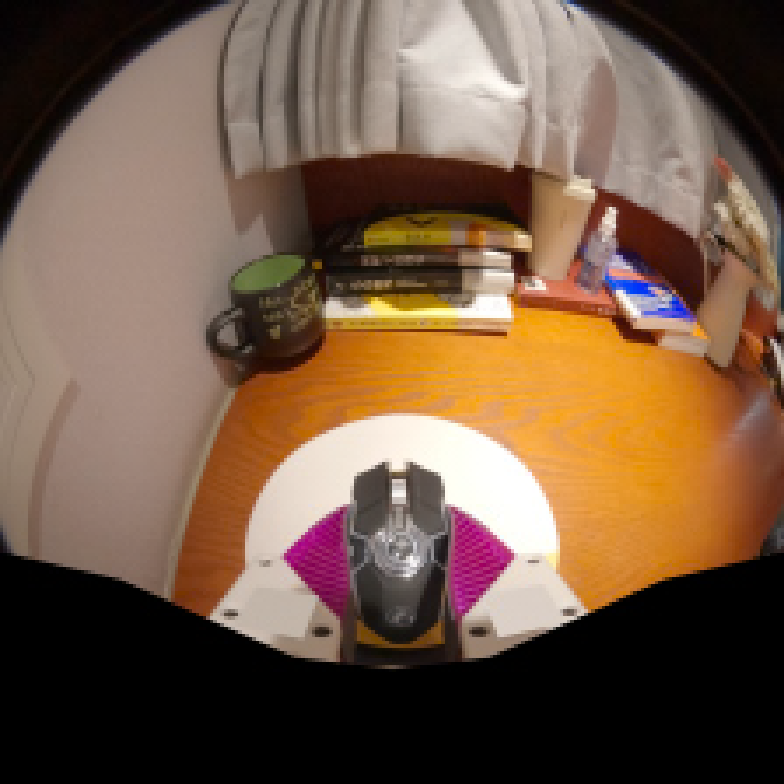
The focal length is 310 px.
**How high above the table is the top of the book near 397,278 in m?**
0.053 m

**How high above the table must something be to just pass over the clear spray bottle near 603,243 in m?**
0.152 m

